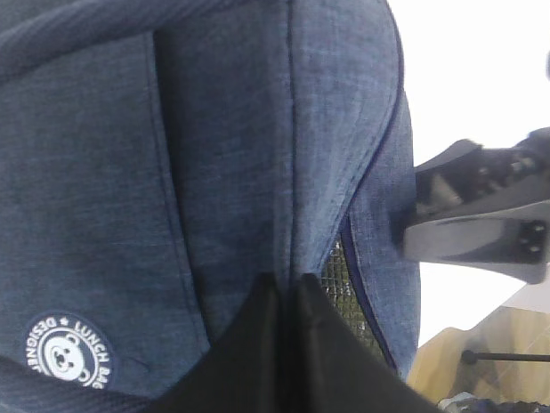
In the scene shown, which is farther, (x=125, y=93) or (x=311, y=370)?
(x=125, y=93)

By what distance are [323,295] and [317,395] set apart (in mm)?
36

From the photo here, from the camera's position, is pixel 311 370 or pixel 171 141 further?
pixel 171 141

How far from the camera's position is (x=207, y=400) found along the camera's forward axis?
2.60 inches

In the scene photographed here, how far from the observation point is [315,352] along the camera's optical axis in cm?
8.0

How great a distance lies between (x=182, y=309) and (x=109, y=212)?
0.116 feet

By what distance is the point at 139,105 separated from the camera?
0.390ft

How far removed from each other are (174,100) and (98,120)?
22 millimetres

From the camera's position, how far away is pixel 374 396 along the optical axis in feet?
0.22

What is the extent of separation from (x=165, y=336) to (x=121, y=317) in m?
0.01

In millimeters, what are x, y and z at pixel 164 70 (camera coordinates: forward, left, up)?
(117, 30, 36)

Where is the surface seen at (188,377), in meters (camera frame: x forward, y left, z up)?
(0.073, 0.014, -0.028)

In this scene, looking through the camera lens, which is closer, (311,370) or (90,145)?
(311,370)

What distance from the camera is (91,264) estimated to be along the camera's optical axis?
0.428ft

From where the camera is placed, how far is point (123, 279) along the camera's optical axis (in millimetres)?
131

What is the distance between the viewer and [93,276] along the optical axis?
13.1 cm

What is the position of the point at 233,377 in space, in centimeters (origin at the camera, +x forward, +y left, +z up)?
(7.3, 0.7, -2.8)

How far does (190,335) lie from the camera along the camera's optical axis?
131 millimetres

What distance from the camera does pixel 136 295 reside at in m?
0.13
